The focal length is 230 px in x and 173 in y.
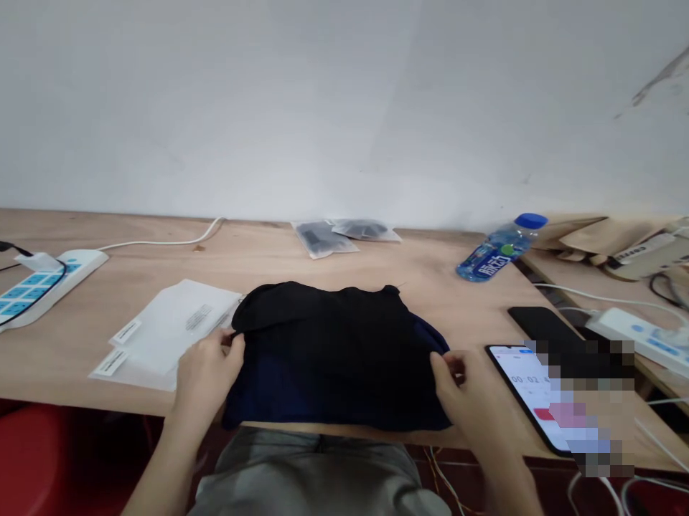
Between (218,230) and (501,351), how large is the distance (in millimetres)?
697

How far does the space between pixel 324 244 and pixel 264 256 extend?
153 mm

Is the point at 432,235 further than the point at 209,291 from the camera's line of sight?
Yes

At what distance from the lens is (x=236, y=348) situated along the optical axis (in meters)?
0.299

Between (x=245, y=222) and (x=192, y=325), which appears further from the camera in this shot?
(x=245, y=222)

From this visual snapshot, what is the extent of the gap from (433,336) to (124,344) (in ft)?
1.684

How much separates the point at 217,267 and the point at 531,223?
0.613 metres

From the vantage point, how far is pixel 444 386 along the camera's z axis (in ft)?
0.940

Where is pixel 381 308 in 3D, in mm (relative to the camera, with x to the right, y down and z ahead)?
(65, 123, 442)

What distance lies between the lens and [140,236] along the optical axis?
0.529m

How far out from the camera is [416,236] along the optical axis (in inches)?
27.49

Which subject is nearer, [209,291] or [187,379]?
[187,379]

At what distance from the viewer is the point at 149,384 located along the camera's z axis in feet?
0.999

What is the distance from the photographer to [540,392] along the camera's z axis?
1.256 feet

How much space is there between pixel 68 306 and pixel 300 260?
48.1cm

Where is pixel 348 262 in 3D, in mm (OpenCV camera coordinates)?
(6, 12, 557)

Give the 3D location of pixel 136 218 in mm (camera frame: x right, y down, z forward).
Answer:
(-631, -162, 599)

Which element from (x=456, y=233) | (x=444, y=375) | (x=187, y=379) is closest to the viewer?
(x=187, y=379)

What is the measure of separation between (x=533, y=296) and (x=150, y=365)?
2.427ft

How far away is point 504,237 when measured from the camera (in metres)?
0.494

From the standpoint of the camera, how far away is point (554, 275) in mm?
616

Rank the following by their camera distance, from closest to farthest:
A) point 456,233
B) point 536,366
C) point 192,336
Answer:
point 192,336 → point 536,366 → point 456,233

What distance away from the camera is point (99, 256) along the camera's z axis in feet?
1.468
